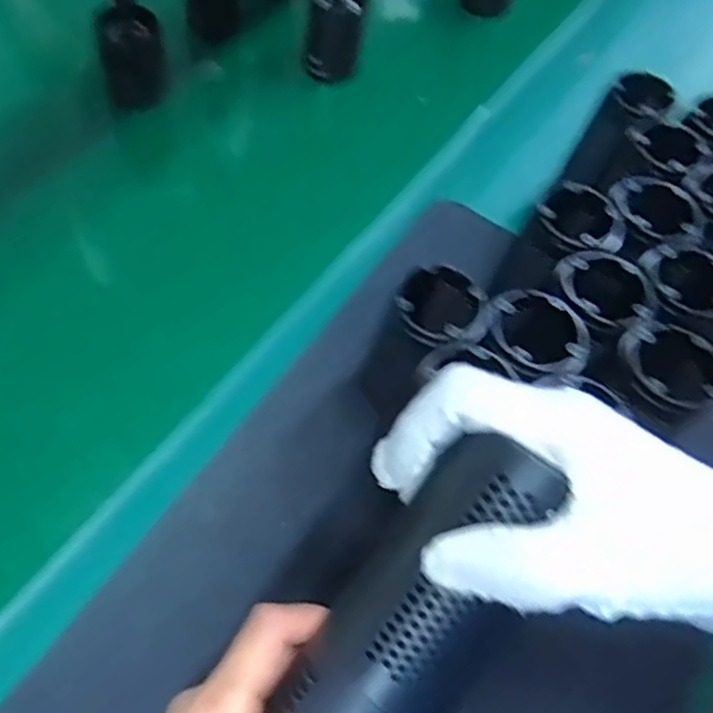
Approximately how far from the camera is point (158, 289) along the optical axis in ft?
2.616

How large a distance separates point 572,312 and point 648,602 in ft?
0.634

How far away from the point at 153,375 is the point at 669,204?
60.7 centimetres

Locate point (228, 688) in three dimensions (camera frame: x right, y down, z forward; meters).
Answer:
(-0.046, 0.118, 0.220)

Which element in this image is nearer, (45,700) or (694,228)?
(45,700)

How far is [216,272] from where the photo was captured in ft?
2.639

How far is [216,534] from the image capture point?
1.245ft

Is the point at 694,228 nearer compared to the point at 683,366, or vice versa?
the point at 683,366

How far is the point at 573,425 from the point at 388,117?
1.648 feet

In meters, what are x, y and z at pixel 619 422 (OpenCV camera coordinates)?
(0.097, 0.025, 0.247)

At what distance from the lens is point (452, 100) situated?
25.72 inches

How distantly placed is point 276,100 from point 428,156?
18.6 cm

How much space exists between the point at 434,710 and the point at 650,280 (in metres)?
0.274

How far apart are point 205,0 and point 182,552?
1.818 feet

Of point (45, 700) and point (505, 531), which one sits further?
point (45, 700)

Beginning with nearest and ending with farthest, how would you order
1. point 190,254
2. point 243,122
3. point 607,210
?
1. point 607,210
2. point 243,122
3. point 190,254

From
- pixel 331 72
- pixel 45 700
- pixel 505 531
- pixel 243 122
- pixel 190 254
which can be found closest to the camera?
pixel 505 531

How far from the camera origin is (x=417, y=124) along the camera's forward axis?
65.0 cm

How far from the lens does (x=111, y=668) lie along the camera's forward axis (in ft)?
1.162

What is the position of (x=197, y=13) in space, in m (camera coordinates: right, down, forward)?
(-0.164, -0.351, 0.641)

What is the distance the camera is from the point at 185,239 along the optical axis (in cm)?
78.6

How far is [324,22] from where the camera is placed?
60.1cm

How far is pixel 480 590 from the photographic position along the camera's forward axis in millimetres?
197
